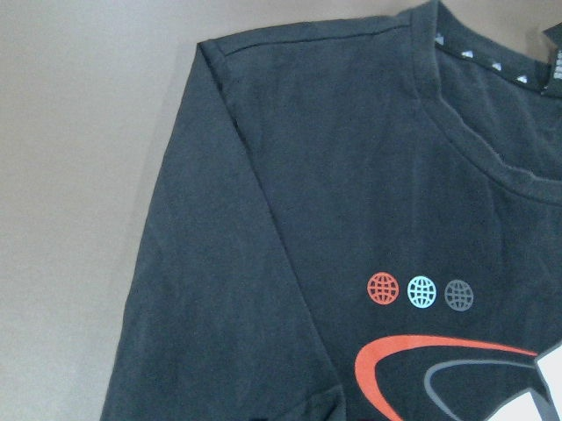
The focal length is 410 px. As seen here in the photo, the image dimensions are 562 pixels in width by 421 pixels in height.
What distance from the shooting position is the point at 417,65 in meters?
0.259

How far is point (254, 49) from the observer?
244mm

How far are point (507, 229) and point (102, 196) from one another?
23.3 cm

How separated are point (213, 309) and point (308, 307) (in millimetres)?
50

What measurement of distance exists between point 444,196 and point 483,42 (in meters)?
0.111

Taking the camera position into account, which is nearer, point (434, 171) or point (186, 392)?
point (186, 392)

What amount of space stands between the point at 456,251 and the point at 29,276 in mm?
231

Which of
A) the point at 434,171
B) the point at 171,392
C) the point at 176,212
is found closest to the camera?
the point at 171,392

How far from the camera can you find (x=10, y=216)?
209 millimetres

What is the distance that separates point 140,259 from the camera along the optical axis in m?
0.213

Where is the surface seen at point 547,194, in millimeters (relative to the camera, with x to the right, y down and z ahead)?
(164, -12, 251)

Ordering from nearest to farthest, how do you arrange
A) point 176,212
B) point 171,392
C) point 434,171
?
point 171,392 → point 176,212 → point 434,171

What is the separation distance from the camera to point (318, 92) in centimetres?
24.6

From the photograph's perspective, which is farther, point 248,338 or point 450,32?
point 450,32

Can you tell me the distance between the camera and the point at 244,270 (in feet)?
0.704

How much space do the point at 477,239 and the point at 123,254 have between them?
0.200m

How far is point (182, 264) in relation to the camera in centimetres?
21.4

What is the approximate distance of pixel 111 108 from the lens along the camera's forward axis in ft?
0.742

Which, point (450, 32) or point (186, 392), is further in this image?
point (450, 32)

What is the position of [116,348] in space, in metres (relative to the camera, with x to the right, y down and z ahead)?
(-0.082, 0.068, 0.203)

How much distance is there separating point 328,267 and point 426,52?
0.154m

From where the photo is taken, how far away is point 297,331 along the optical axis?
0.212 meters

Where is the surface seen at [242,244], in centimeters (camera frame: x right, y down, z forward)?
(-2.1, 1.7, 21.9)
